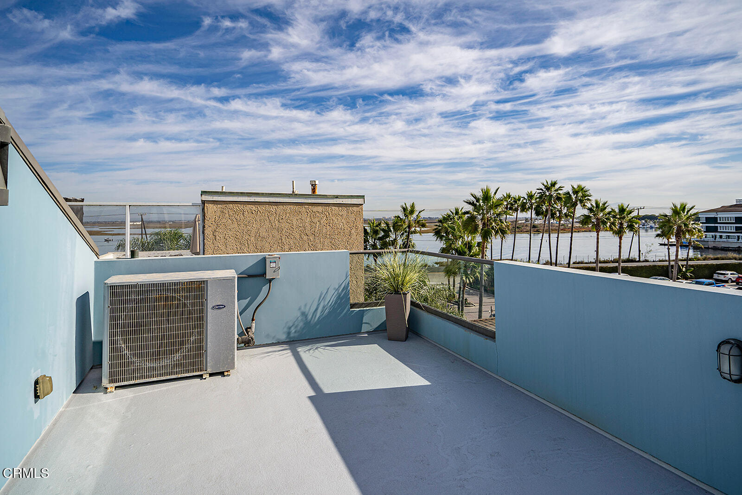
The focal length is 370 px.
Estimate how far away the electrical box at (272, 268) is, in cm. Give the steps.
Opposite edges: (272, 254), (272, 278)
Actual size ~ 28.6 cm
Size in the image = 278 - 254 = 24 px
Depth = focal length * actual size / size in the image = 370 * 28.6 / 24 = 440.9 cm
